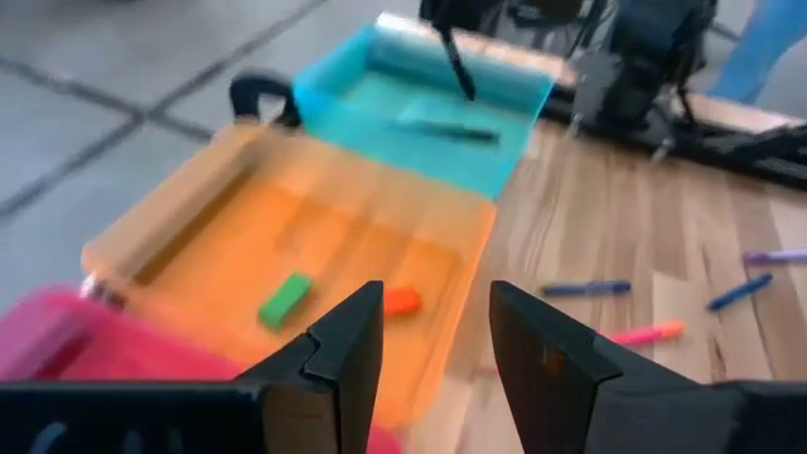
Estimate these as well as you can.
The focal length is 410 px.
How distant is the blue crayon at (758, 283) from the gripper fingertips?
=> 420mm from the fingertips.
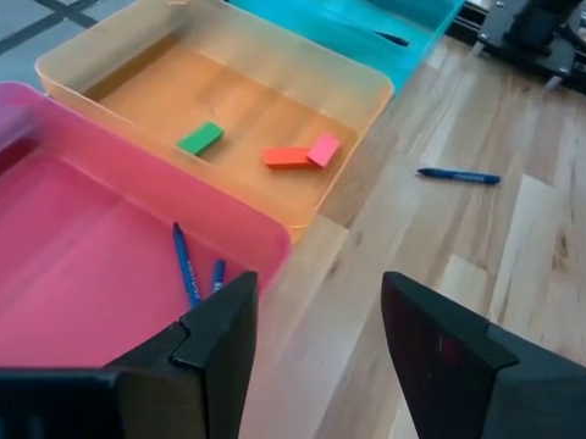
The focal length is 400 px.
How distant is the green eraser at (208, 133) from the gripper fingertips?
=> 291mm from the fingertips.
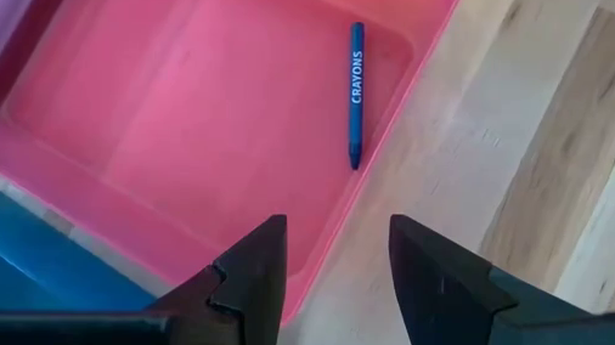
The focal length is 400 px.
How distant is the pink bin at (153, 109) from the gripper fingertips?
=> 189mm from the fingertips.
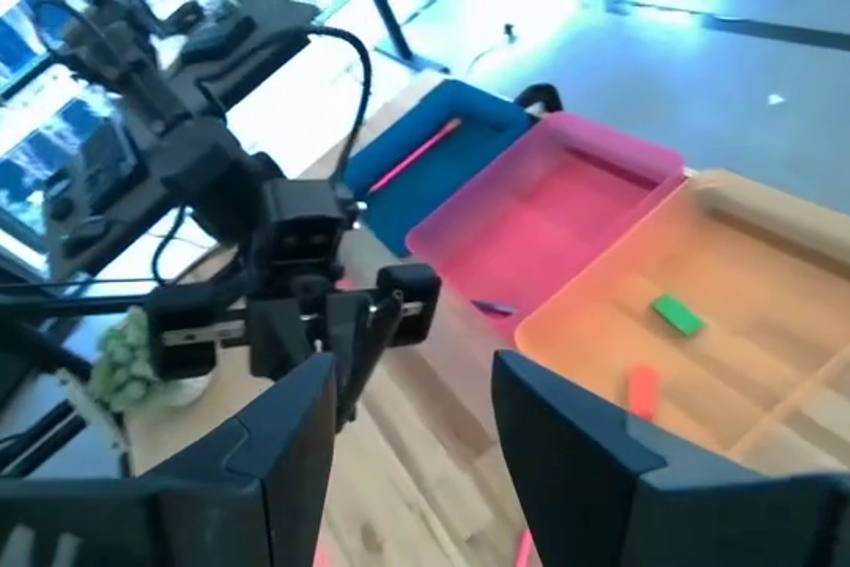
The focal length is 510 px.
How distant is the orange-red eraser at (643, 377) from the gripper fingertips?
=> 426mm from the fingertips.
